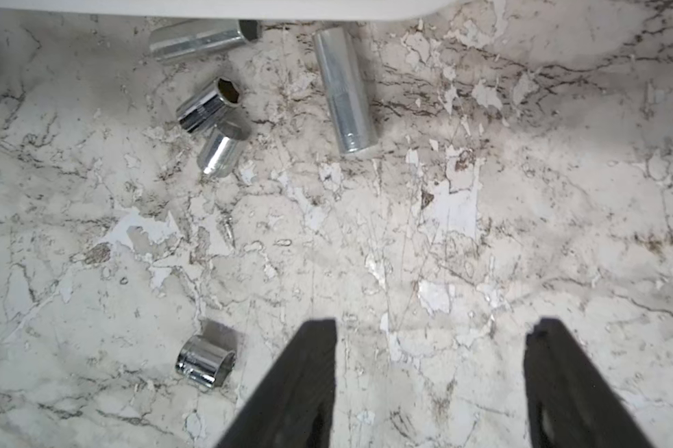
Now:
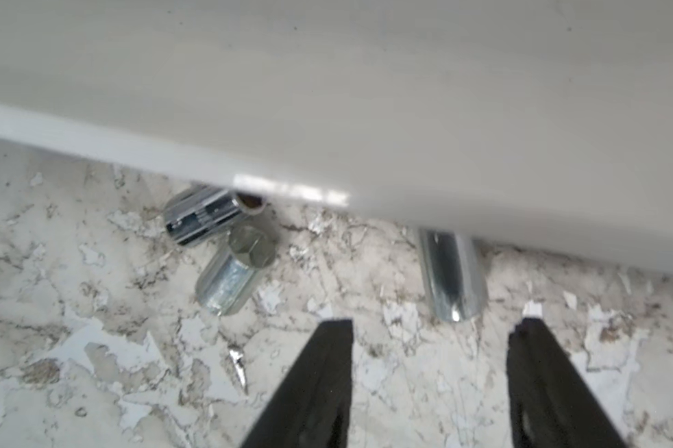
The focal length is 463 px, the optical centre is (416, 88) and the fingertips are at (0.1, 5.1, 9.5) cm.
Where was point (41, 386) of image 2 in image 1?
[97, 264]
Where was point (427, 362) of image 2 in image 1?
[349, 204]
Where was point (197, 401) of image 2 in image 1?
[201, 259]
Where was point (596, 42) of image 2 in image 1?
out of view
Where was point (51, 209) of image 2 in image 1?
[106, 133]
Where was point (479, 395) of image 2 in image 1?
[384, 222]
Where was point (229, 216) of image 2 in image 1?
[218, 107]
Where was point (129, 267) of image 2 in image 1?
[156, 166]
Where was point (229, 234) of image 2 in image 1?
[217, 122]
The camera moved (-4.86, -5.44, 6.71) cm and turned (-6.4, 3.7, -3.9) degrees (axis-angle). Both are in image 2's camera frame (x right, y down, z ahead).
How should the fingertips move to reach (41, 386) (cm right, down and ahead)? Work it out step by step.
Match in image 1: (97, 264)
Lens distortion: small
Without the rotation = (97, 264) rotated by (6.4, -3.7, 3.9) degrees = (53, 191)
Disparity in y = 191 - 386 = -195 px
Pixels from centre = 191 - 88 = 103 px
Depth = (focal length * move down - pixels from centre * move ahead) / disparity = (463 * (-5.44) - 103 * 6.71) / (-195) = (-2518.72 - 691.13) / (-195) = -3209.85 / (-195) = 16.5 cm
Right of the camera ~ -13.5 cm
Down from the camera ~ 9.9 cm
Offset = (right, down, depth) - fingertips = (-13.5, 9.9, 16.5) - (0.1, 5.1, 9.5) = (-13.6, 4.8, 7.0) cm
Between the fingers? no
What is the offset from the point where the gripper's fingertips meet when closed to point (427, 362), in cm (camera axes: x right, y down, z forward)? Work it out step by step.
Match in image 1: (349, 204)
Lens distortion: small
Without the rotation = (349, 204) rotated by (6.4, -3.7, 3.9) degrees = (314, 146)
Disparity in y = 146 - 362 = -216 px
Pixels from centre = 146 - 88 = 58 px
Depth = (focal length * move down - pixels from centre * move ahead) / disparity = (463 * (-5.44) - 58 * 6.71) / (-216) = (-2518.72 - 389.18) / (-216) = -2907.9 / (-216) = 13.5 cm
Right of the camera ~ 0.3 cm
Down from the camera ~ 7.5 cm
Offset = (right, down, depth) - fingertips = (0.3, 7.5, 13.5) - (0.1, 5.1, 9.5) = (0.2, 2.4, 4.0) cm
Between the fingers? no
